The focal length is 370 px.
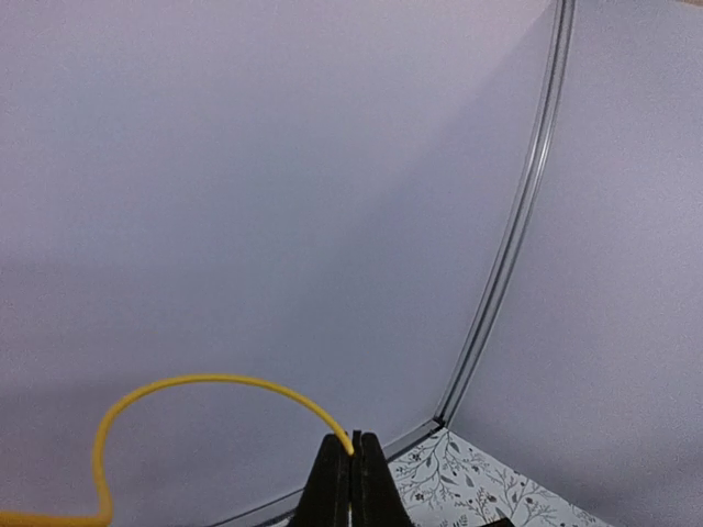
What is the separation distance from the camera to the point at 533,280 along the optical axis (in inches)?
24.37

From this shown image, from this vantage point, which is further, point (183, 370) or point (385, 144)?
point (385, 144)

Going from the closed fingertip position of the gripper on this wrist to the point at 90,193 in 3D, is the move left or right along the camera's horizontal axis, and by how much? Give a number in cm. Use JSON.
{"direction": "left", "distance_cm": 14.8}

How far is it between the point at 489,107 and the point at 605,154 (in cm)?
26.8

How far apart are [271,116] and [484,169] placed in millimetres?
349

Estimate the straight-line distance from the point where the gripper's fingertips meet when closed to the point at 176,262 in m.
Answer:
0.19

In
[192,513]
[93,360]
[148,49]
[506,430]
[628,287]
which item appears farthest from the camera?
[506,430]

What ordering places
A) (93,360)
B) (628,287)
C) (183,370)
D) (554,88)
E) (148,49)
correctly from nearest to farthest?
(148,49)
(93,360)
(183,370)
(628,287)
(554,88)

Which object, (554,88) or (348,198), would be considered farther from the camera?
(554,88)

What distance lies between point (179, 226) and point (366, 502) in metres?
0.21

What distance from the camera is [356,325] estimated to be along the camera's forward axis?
40.2 cm

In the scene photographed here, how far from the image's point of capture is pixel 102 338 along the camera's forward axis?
20.8 cm

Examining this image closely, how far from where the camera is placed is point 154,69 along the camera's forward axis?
0.18 m

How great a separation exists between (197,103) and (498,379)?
67.3 cm

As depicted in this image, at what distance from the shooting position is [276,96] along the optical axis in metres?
0.24

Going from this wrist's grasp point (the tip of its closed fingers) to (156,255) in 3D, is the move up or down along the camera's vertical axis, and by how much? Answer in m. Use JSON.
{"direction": "up", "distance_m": 0.054}

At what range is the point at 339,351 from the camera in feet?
1.30

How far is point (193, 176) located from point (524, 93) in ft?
1.73

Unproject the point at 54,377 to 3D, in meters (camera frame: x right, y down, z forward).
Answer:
(-0.195, 0.079, 0.188)

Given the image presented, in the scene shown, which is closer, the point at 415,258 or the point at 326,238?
the point at 326,238

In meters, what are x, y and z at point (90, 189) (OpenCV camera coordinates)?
(-0.147, -0.039, 0.177)

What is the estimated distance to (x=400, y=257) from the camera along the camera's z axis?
1.358 ft

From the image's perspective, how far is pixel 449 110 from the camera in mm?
388

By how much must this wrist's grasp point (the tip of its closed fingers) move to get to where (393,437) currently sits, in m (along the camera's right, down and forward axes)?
(0.080, 0.264, 0.514)

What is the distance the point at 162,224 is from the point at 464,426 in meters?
0.70

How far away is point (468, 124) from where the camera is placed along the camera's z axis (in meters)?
0.42

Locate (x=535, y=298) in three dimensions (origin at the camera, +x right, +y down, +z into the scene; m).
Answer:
(0.337, 0.071, 0.615)
